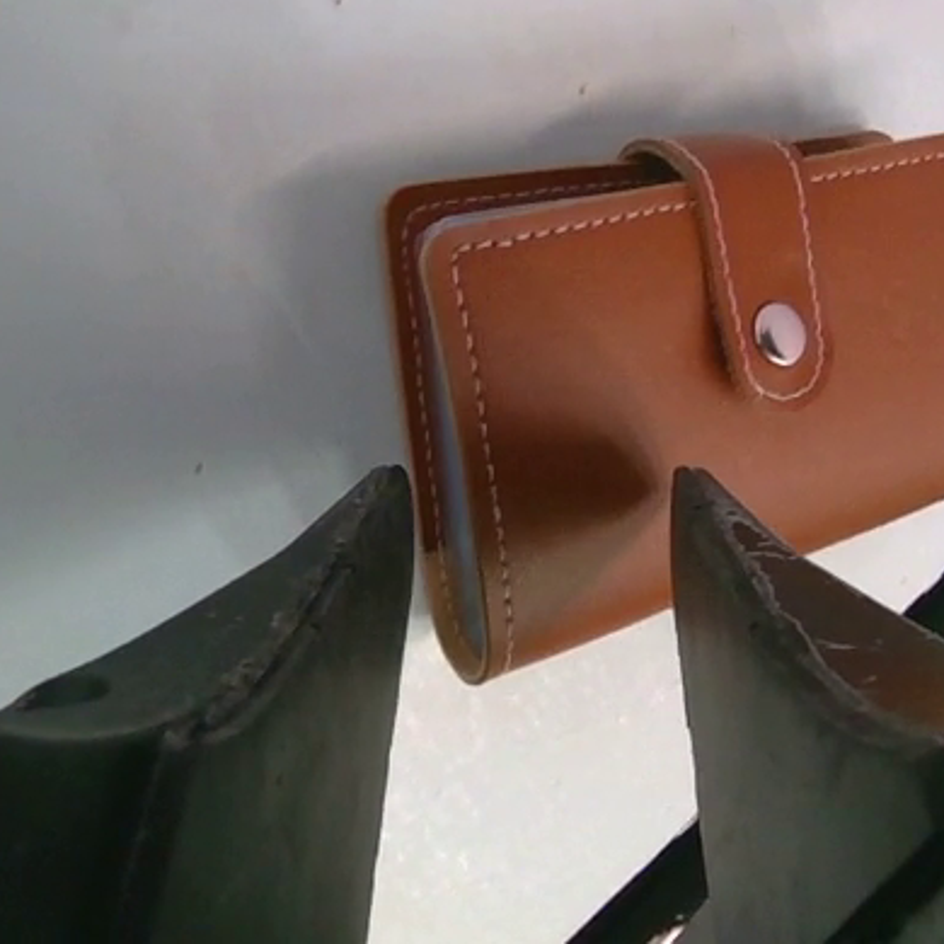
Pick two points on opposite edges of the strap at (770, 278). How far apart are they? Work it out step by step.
True size ≈ 4.2 cm
Edges: (702, 137), (820, 381)
Size in pixels = √((820 − 702)² + (381 − 137)²) = 271 px
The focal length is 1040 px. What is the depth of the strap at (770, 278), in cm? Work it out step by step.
Distance = focal length × true size / size in pixels = 1040 × 4.2 / 271 = 16.1 cm
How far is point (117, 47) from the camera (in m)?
0.14
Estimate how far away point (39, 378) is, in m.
0.14
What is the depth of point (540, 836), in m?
0.19
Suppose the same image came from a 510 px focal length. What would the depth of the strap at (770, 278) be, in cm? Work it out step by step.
Distance = focal length × true size / size in pixels = 510 × 4.2 / 271 = 7.9 cm
